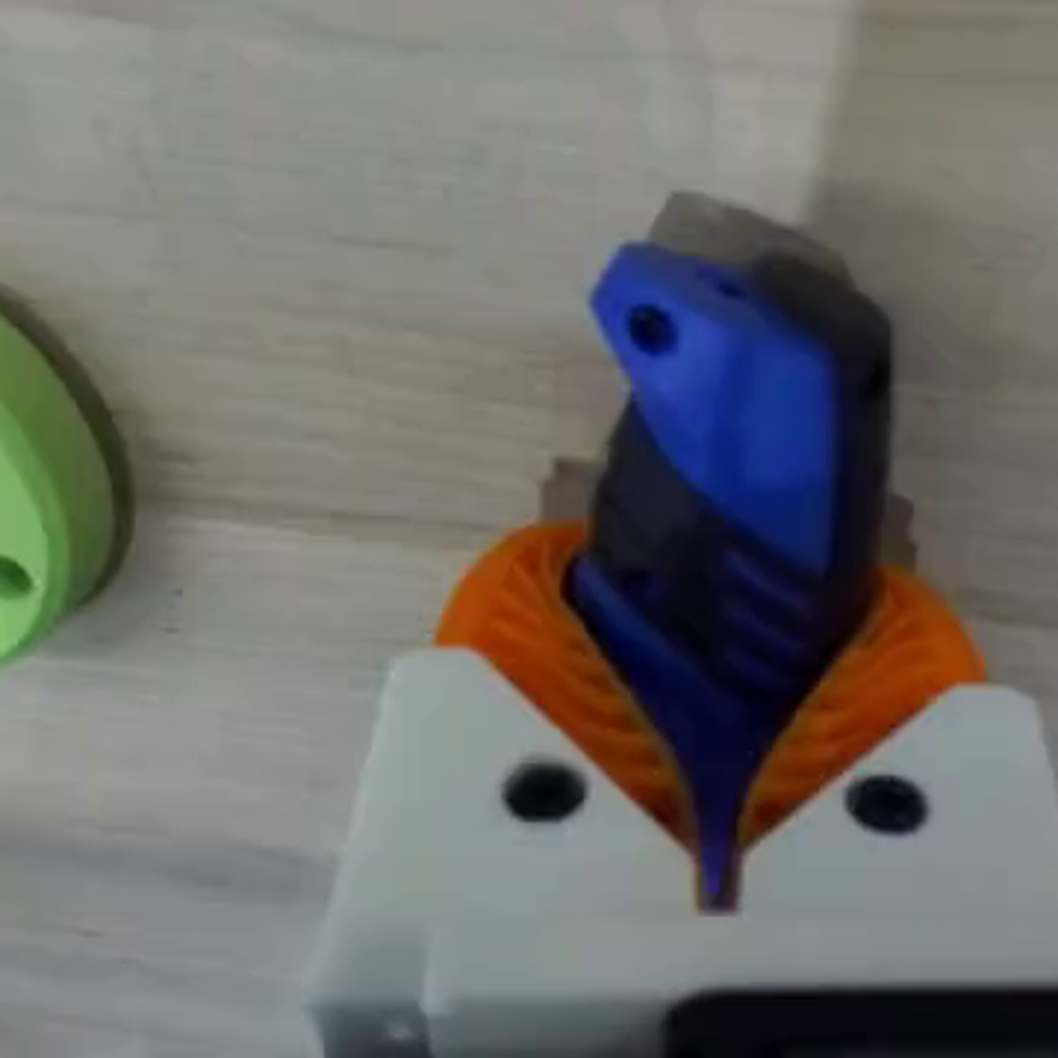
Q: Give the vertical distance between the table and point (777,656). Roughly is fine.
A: Its height is 2 inches.
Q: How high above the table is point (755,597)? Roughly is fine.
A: It's 2 inches up.
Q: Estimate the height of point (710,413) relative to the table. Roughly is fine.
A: It's 2 inches up.
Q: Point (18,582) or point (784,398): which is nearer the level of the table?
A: Point (18,582) is lower.
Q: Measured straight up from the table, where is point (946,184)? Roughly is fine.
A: Its height is 0 inches.
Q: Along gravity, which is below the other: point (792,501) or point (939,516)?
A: It's point (939,516).
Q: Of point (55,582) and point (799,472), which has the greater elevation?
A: Point (799,472) is higher.
